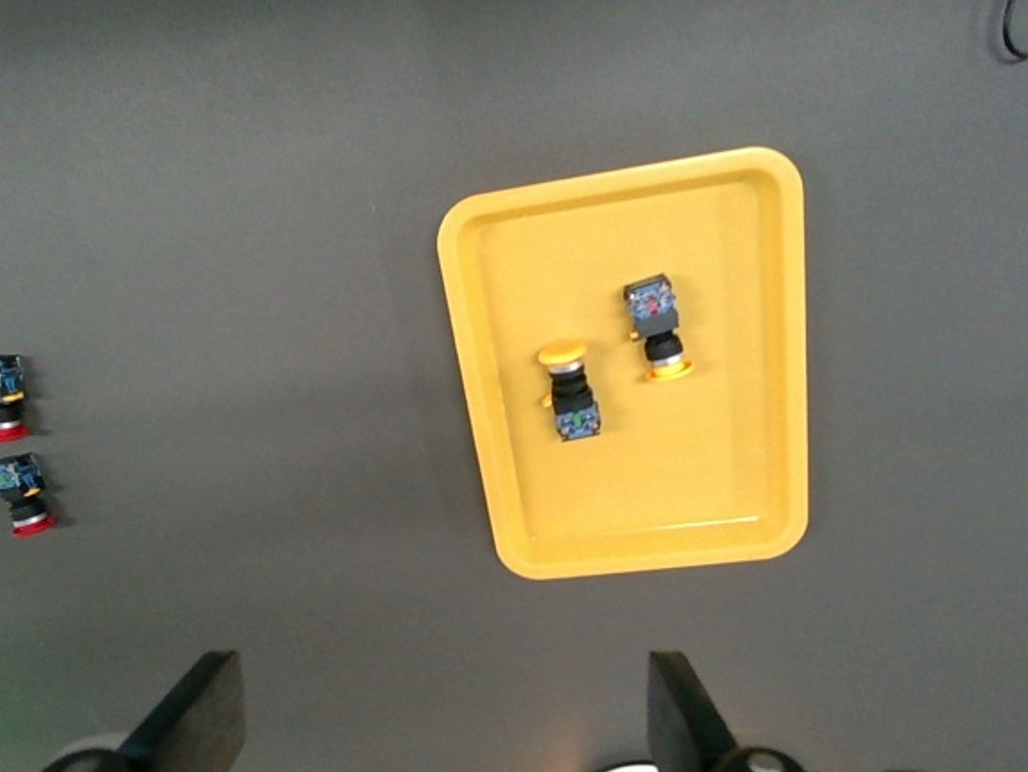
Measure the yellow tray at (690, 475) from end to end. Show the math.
Real size ≈ 33.1 cm
Edges: (612, 172), (678, 565)
Size in pixels = √((678 - 612)² + (565 - 172)²) = 399 px
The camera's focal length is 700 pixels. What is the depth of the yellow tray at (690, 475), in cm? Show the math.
Distance from the camera = focal length · real size / size in pixels = 700 · 33.1 / 399 = 58.1 cm
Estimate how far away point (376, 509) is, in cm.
65.2
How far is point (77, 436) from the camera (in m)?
0.663
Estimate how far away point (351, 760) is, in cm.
77.4
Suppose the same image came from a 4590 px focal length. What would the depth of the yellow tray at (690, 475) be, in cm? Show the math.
Distance from the camera = focal length · real size / size in pixels = 4590 · 33.1 / 399 = 380.8 cm
